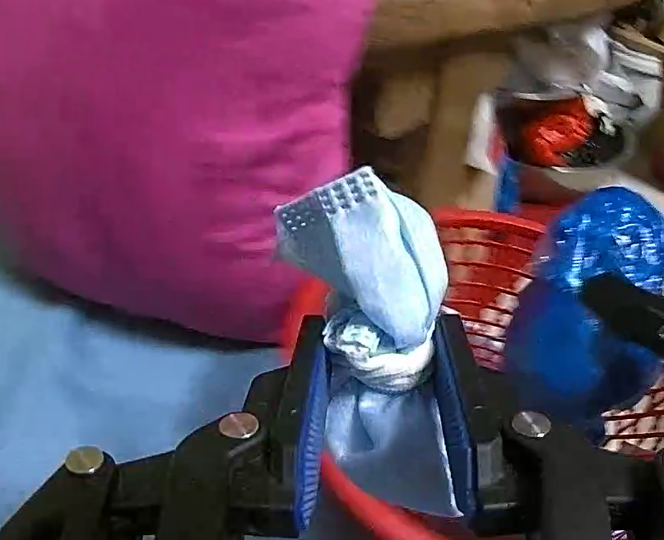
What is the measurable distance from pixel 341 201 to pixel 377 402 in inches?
1.91

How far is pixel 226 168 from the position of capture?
0.272 metres

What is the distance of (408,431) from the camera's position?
0.116 metres

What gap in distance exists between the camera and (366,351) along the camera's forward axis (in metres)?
0.108

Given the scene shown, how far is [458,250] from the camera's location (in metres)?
0.340

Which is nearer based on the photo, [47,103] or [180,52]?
[180,52]

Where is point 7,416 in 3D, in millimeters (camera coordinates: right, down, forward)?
(-255, 124, 328)

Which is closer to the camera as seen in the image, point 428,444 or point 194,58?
point 428,444

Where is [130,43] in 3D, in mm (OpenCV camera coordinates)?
(-117, -123, 248)

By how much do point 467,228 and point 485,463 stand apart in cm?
27.8

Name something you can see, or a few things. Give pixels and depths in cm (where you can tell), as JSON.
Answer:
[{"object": "blue bag", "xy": [563, 340], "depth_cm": 16.3}, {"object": "wooden table", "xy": [523, 6], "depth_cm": 47.5}, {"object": "red mesh basket", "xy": [486, 269]}, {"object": "knotted light-blue face mask", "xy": [375, 261], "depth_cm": 10.3}, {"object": "magenta pillow", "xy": [161, 80], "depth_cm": 25.3}]

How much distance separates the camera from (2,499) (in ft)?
0.914

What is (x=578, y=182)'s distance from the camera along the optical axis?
1181 mm

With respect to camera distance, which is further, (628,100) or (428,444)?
(628,100)

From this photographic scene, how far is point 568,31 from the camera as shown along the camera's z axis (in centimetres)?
90.4

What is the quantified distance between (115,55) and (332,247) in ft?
0.738

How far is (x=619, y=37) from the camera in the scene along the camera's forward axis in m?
1.396

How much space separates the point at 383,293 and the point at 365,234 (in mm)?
13
